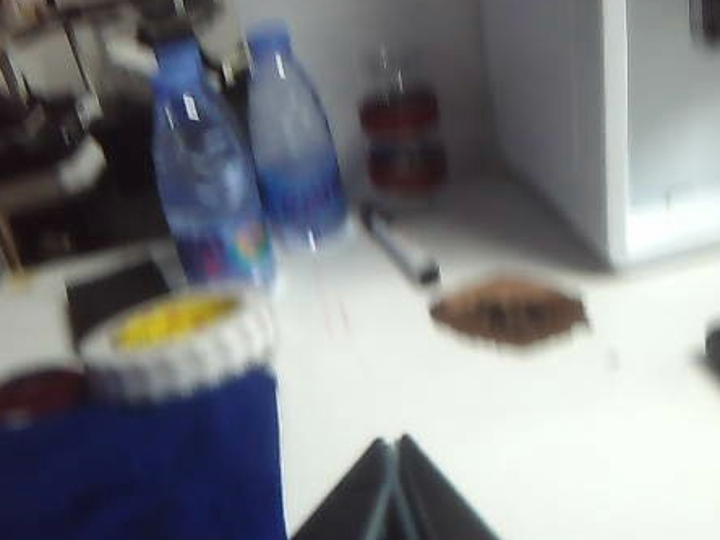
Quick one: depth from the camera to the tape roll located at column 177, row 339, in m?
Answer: 0.420 metres.
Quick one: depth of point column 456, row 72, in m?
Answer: 0.657 metres.
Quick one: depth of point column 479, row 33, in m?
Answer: 0.644 metres.
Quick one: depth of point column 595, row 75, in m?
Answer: 0.433 metres.
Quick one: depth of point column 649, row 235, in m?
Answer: 0.470 metres.
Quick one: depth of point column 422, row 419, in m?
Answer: 0.382 metres.
